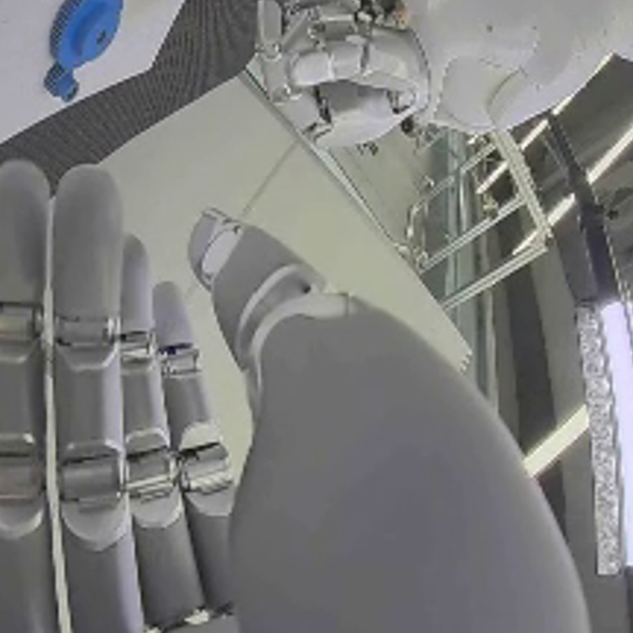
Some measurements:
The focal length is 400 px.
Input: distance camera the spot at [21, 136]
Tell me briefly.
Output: Roughly 27.2 cm.
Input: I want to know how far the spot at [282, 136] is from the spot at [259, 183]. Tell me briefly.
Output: roughly 18.0 cm
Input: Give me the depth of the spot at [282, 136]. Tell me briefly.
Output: Close to 141.0 cm.
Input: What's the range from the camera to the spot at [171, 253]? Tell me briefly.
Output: The camera is 119.4 cm from the spot at [171, 253].
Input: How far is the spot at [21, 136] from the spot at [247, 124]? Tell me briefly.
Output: Just about 116.6 cm.
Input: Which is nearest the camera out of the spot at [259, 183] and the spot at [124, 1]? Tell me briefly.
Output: The nearer one is the spot at [124, 1].
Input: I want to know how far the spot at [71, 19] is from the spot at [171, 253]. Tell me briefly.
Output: About 103.0 cm apart.
